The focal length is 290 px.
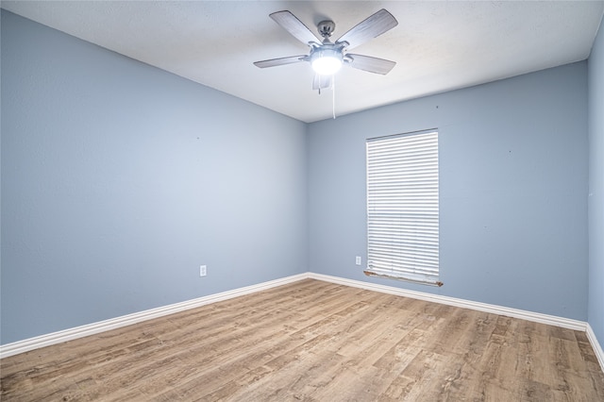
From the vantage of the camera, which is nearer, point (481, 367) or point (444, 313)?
point (481, 367)

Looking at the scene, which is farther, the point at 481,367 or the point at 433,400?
the point at 481,367

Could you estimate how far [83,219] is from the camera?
8.54 ft

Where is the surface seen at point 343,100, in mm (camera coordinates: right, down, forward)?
(556, -1362, 3973)

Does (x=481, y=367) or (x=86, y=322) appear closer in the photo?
(x=481, y=367)

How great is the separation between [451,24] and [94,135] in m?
3.20

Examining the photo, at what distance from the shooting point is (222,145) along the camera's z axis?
3.77 meters

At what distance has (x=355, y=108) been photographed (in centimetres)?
434

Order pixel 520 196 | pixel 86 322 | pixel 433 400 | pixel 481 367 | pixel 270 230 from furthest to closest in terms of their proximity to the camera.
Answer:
pixel 270 230, pixel 520 196, pixel 86 322, pixel 481 367, pixel 433 400

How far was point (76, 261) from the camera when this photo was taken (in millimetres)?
2553

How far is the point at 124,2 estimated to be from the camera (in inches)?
83.0

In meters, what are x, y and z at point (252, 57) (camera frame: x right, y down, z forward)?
(-0.48, -1.40, 2.85)

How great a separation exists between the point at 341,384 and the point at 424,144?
120 inches

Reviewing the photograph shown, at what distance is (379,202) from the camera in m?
4.27

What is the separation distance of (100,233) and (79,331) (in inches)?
33.5

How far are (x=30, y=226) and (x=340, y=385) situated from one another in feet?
8.70

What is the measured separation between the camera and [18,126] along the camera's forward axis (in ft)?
7.53

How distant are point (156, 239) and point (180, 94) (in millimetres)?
1640

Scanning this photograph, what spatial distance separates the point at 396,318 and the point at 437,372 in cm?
103

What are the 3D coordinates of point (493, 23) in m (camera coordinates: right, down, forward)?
(1.50, -1.39, 2.29)

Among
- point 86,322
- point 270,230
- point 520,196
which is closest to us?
point 86,322

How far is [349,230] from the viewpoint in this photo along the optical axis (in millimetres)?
4555

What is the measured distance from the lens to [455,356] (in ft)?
7.57
